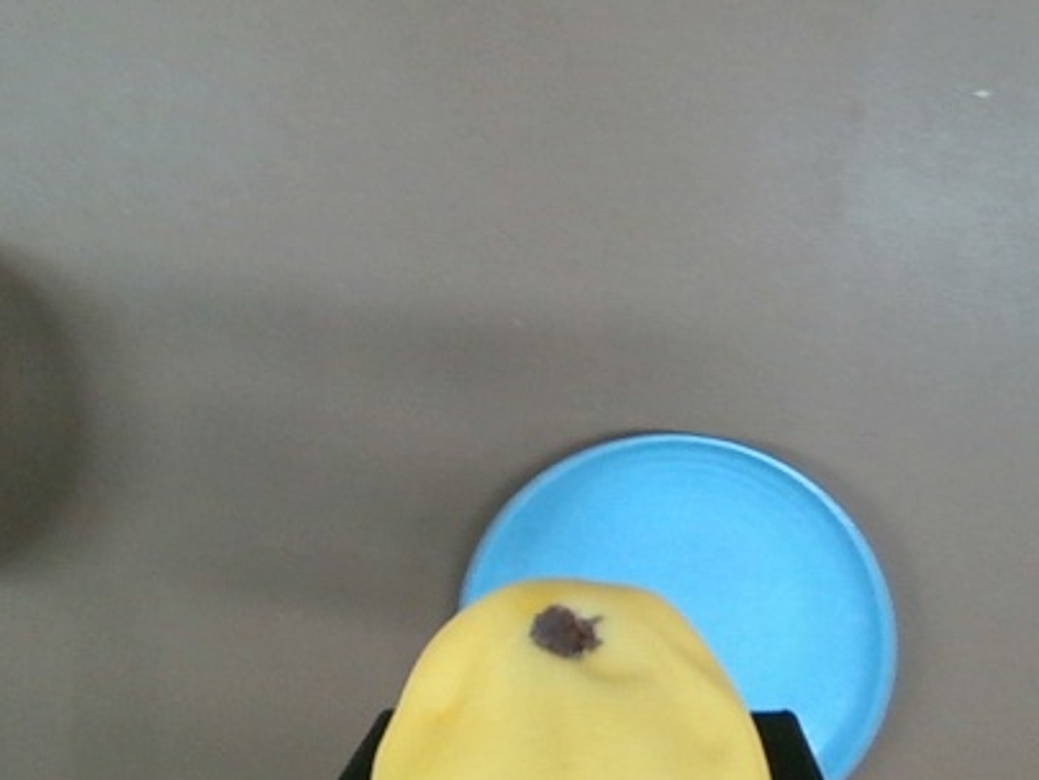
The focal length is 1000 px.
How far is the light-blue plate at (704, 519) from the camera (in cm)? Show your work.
Real size ≈ 18.2 cm
Edges: (528, 486), (894, 666)
Apparent size = √((894 − 528)² + (666 − 486)²) = 408 px
Distance from the camera = focal length × real size ÷ apparent size = 1000 × 18.2 ÷ 408 = 44.6 cm
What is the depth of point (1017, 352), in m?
0.45
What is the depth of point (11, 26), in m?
0.46
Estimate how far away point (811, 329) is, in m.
0.45
